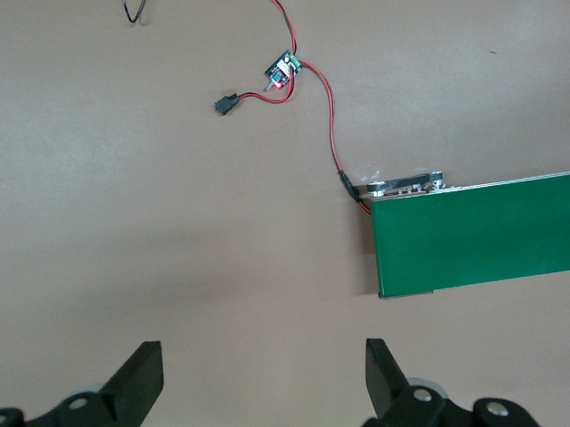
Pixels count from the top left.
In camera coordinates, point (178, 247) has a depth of 57.8 centimetres.
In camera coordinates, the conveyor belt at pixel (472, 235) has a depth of 50.9 centimetres.
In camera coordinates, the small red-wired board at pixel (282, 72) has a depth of 52.3 centimetres.
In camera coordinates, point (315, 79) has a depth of 53.4 centimetres.
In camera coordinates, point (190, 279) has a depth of 58.8 centimetres.
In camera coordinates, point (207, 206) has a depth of 56.6 centimetres.
